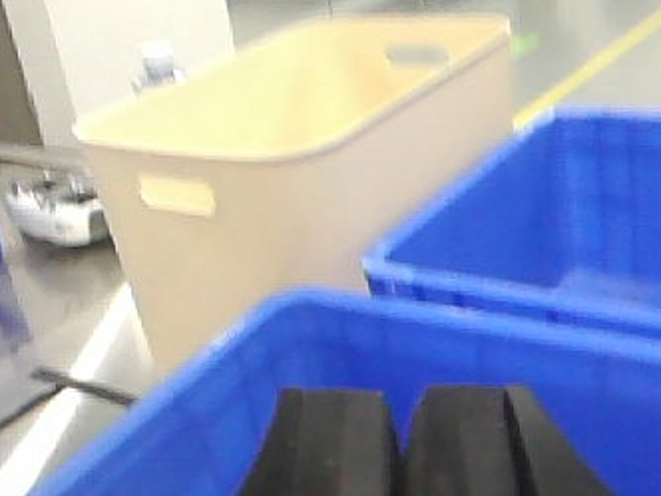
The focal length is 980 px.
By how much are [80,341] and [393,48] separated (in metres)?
0.411

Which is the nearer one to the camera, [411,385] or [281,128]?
[411,385]

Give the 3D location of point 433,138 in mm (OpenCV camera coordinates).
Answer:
(79, -85, 756)

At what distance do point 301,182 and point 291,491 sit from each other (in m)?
0.558

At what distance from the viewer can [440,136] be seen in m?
0.767

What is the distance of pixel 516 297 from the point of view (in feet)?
1.847

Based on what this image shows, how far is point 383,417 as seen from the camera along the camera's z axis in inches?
4.41

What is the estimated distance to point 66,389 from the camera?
88.0cm

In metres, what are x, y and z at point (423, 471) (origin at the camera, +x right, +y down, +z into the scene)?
(0.009, 0.023, 0.101)

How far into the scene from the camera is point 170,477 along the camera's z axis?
528mm

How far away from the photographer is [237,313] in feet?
2.424

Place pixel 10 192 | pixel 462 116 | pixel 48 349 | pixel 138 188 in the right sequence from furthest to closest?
pixel 10 192, pixel 48 349, pixel 462 116, pixel 138 188

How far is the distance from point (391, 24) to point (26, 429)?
0.486 m

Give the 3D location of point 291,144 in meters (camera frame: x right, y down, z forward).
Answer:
(-0.039, -0.103, 0.974)

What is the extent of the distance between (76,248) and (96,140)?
44.4cm

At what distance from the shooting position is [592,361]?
0.498m

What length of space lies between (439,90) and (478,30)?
0.509 feet

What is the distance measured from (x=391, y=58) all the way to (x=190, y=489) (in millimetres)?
548

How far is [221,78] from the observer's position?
0.891 meters

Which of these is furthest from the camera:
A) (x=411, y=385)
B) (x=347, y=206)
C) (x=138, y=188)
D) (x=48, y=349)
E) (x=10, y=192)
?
(x=10, y=192)

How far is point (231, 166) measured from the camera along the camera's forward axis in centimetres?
65.6

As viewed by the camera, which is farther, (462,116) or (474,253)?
(462,116)

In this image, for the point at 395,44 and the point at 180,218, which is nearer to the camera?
the point at 180,218
